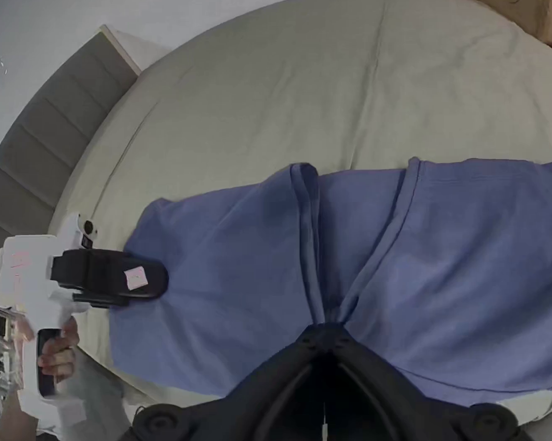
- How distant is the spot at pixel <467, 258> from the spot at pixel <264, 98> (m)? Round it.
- 0.30m
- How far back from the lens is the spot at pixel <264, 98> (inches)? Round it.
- 12in
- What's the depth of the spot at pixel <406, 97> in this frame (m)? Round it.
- 0.21m
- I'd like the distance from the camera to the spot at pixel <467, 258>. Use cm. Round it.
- 12cm
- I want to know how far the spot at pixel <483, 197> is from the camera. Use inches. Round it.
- 5in
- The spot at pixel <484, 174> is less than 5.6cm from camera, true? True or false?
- false
